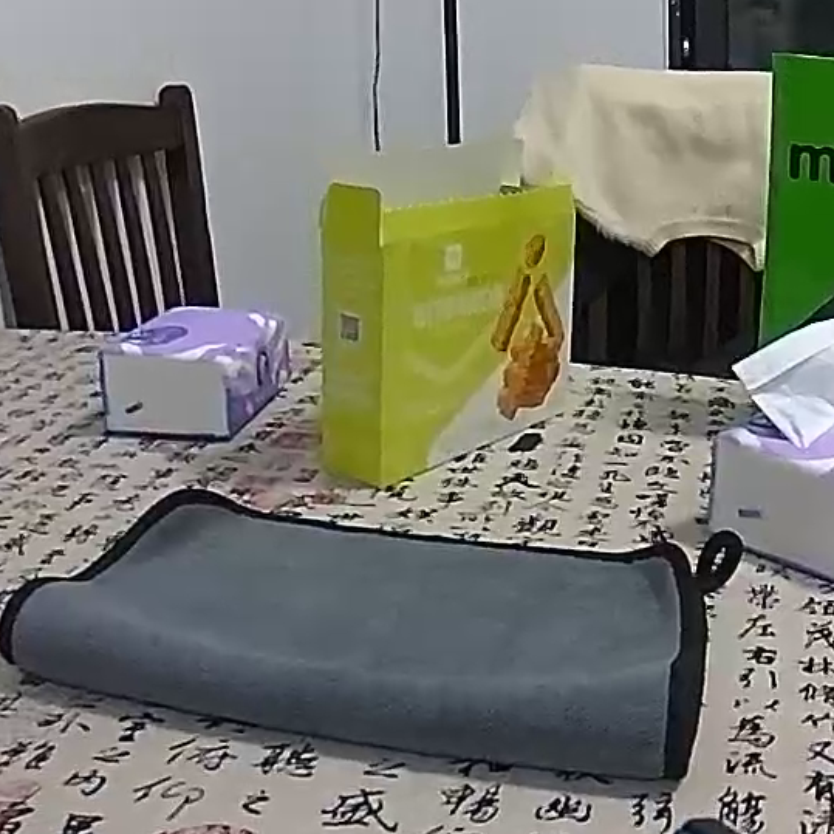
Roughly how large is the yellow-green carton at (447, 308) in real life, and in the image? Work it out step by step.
Physical size: about 20.1 cm
Opposite edges: (446, 457), (449, 148)
Size in pixels = sqrt((449 - 446)^2 + (457 - 148)^2) = 309 px
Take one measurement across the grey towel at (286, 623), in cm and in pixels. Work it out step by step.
Physical size: about 29.6 cm
Opposite edges: (12, 601), (703, 658)
Size in pixels = sqrt((703 - 12)^2 + (658 - 601)^2) = 693 px
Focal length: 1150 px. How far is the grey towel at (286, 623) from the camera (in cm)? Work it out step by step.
Distance from the camera = focal length * physical size / size in pixels = 1150 * 29.6 / 693 = 49.1 cm
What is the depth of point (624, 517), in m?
0.640
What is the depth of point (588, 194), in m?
1.489
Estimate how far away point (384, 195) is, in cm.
63.7
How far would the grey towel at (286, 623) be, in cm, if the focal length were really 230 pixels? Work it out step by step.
Distance from the camera = focal length * physical size / size in pixels = 230 * 29.6 / 693 = 9.8 cm
